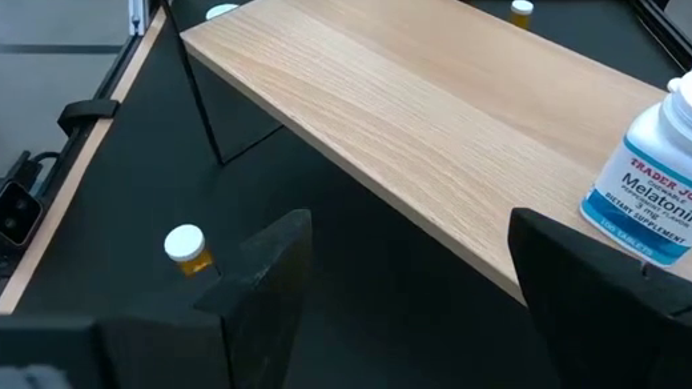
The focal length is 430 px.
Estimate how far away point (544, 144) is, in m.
0.258
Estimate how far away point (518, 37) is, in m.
0.335
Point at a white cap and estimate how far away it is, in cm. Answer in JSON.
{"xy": [184, 241], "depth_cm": 30.3}
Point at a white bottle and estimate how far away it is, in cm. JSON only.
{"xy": [687, 167], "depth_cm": 16.7}
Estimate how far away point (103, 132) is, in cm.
45.7
